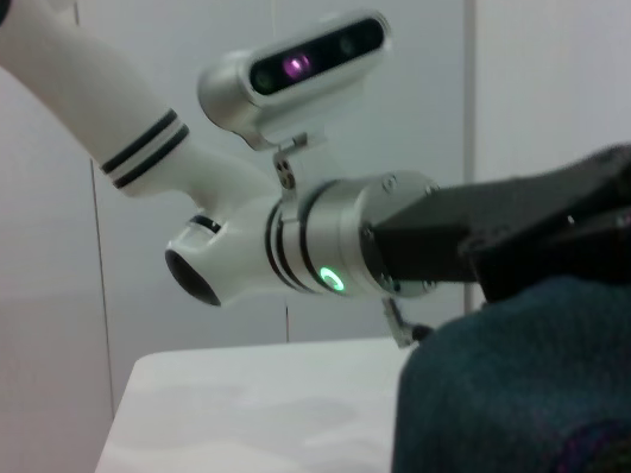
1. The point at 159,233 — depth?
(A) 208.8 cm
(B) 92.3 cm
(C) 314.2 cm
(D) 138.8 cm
(D) 138.8 cm
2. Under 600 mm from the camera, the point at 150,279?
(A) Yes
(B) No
(B) No
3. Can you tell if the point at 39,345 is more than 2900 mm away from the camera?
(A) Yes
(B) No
(B) No
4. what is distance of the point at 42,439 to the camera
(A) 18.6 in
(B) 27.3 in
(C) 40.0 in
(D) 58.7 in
(D) 58.7 in
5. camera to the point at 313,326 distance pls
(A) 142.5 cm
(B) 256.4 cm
(A) 142.5 cm
